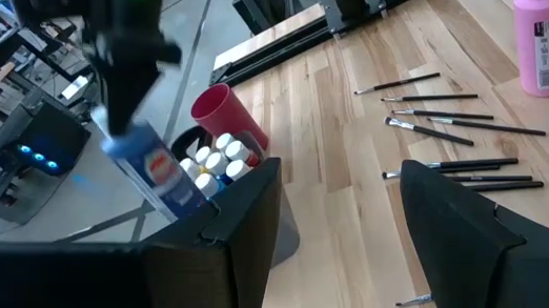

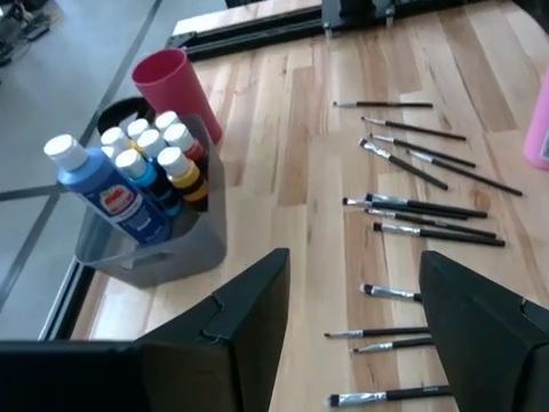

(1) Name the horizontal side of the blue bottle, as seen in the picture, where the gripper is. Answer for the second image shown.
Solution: right
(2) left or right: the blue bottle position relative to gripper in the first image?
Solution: left
